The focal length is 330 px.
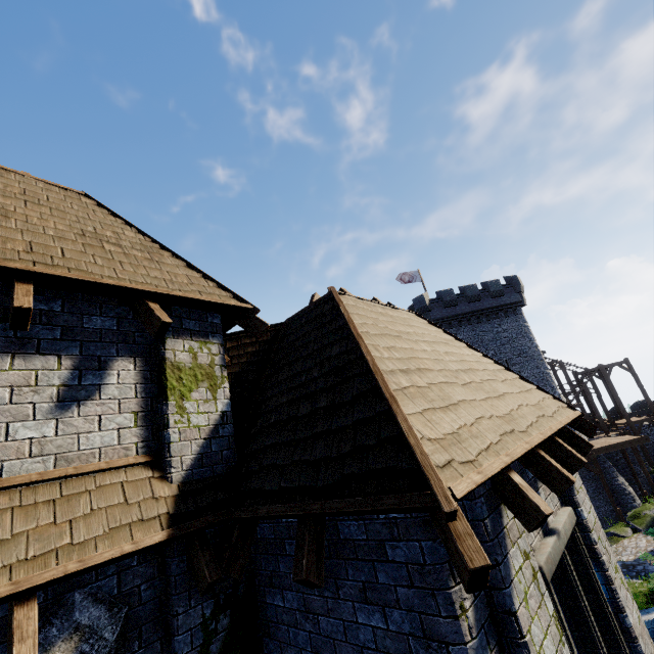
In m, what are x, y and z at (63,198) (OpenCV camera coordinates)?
(-4.70, -2.29, 5.84)

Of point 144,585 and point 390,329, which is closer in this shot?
point 144,585

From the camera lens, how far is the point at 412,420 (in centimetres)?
314

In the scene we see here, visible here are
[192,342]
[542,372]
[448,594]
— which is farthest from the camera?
[542,372]

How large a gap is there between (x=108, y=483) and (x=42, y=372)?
4.92 ft

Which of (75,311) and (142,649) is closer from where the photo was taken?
(142,649)

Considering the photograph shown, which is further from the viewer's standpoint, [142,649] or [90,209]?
[90,209]

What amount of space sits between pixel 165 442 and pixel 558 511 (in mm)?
6211

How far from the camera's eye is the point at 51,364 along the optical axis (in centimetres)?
388

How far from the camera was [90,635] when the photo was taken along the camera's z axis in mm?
3158

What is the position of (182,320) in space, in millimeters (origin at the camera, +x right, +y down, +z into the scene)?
(-2232, -103, 5047)

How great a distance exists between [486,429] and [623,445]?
108 feet

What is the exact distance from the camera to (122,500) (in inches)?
143

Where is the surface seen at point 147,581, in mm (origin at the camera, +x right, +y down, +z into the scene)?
(-2040, 2899, 3719)

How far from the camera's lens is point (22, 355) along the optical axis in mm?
3725

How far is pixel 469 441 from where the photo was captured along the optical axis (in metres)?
3.32

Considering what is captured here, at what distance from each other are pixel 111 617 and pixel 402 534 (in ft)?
10.2

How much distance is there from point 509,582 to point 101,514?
411 centimetres

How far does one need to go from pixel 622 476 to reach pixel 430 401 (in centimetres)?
3929

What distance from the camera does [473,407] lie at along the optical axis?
14.1 ft

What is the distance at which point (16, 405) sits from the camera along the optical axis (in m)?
3.53

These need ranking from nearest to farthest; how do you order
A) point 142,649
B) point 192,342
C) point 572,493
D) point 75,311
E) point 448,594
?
point 448,594 < point 142,649 < point 75,311 < point 192,342 < point 572,493

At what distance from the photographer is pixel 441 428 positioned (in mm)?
3250
